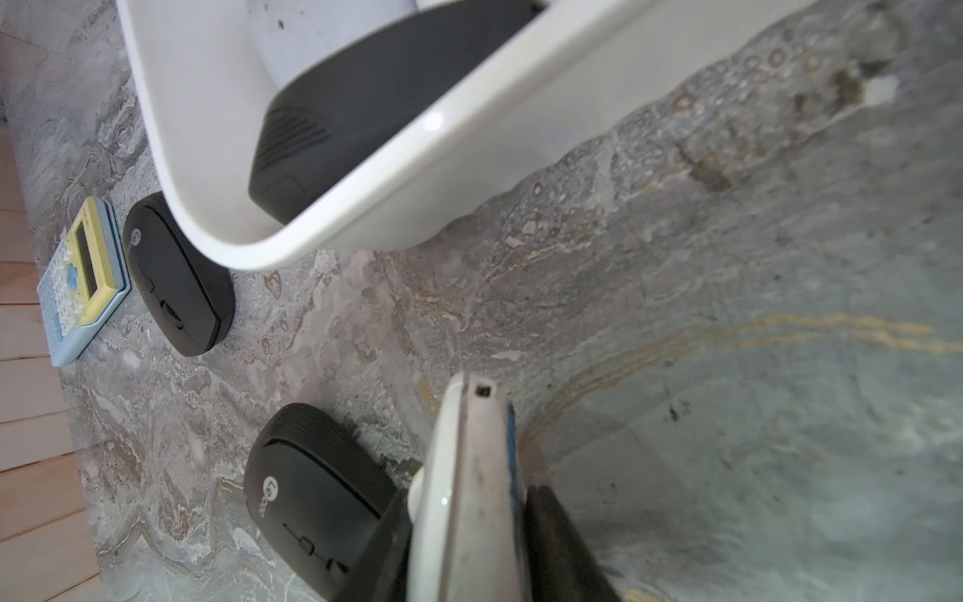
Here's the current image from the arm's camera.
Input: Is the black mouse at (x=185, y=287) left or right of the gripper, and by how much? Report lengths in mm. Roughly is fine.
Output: Left by 155 millimetres.
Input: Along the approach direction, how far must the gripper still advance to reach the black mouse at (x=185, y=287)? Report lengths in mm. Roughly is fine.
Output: 105 millimetres.
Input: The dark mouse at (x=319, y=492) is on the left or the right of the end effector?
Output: Left.
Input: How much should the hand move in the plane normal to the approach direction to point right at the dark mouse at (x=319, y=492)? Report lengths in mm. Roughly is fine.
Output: Left by 62 millimetres, down by 35 millimetres.
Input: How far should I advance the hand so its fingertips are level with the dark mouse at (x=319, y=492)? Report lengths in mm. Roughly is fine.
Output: 28 millimetres.
